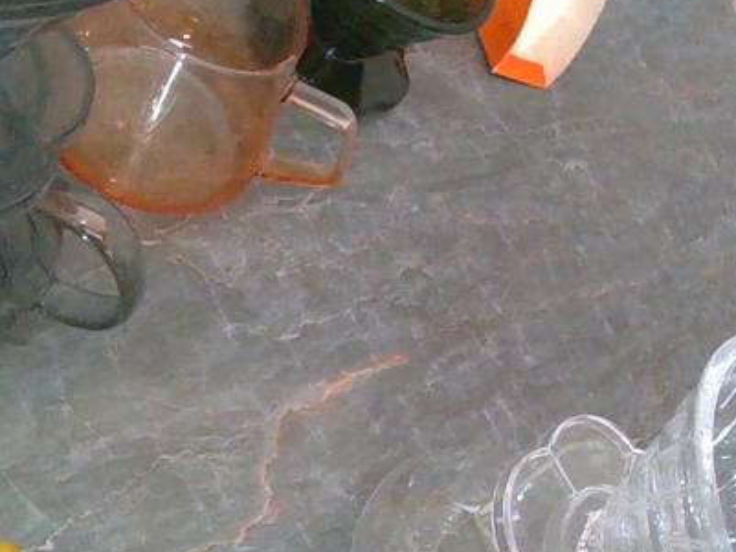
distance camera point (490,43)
485 mm
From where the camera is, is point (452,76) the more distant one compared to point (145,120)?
Yep
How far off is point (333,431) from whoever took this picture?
311 mm
